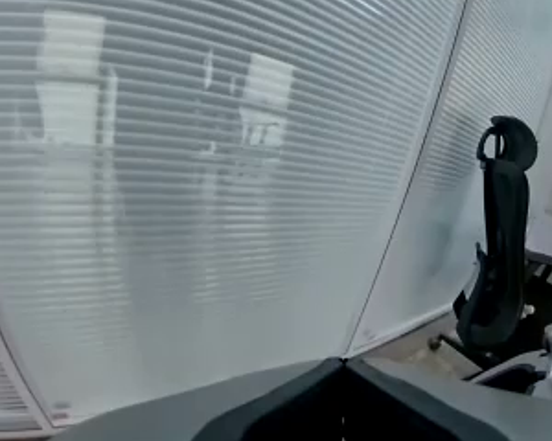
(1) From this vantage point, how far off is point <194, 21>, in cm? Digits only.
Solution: 44.9
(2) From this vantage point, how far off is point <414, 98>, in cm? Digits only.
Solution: 70.7
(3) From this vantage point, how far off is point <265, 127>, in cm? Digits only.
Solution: 59.0
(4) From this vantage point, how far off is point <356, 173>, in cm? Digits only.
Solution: 73.7
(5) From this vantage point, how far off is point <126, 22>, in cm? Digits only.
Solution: 41.0
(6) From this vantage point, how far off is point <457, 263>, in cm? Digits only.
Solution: 125.2
